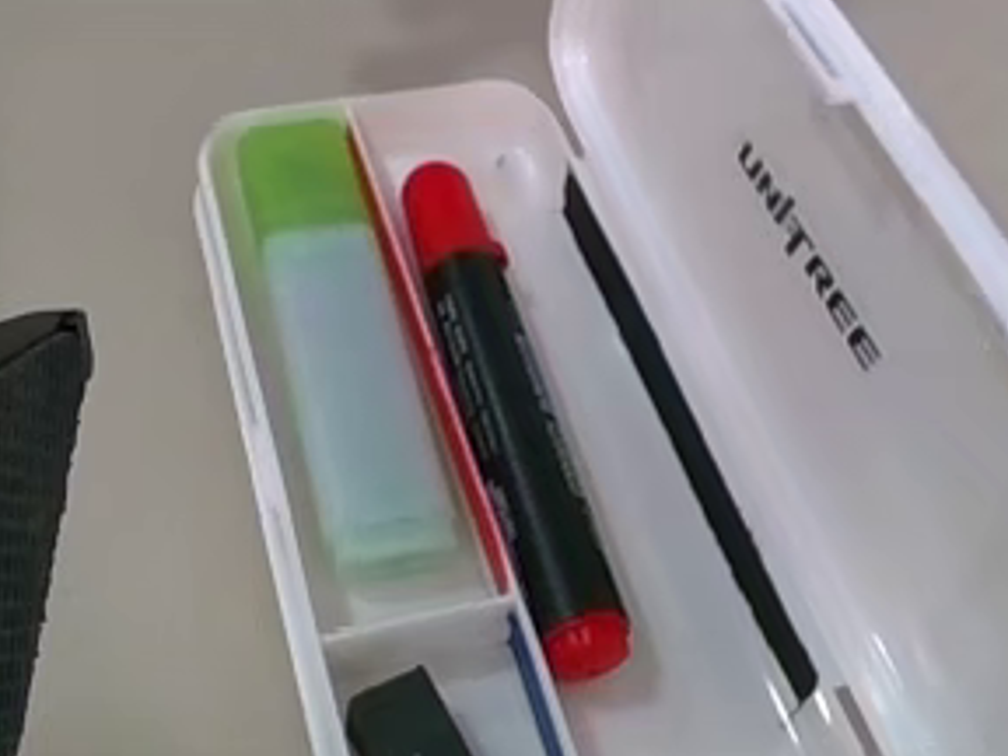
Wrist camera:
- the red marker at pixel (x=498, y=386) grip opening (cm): 2
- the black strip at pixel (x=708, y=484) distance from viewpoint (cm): 28
